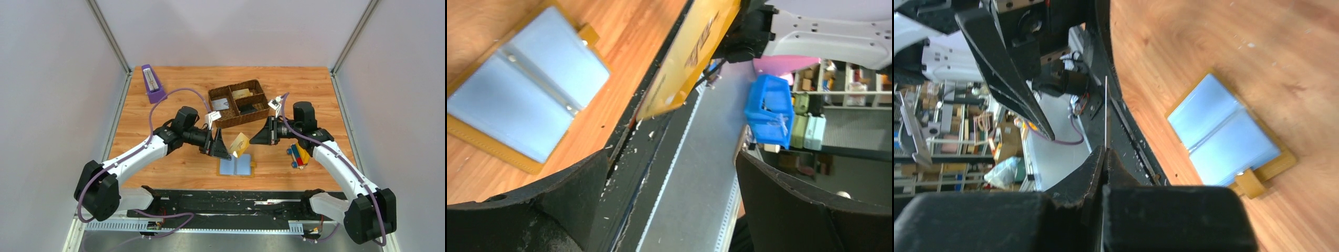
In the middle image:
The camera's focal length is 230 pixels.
- How far off is the card at (688, 57) from whoever took this picture, in centimeters?
- Approximately 13 centimeters
- The gripper needs to line up with the card at (688, 57); what side-to-side move does that take, in centimeters?
- 1 centimeter right
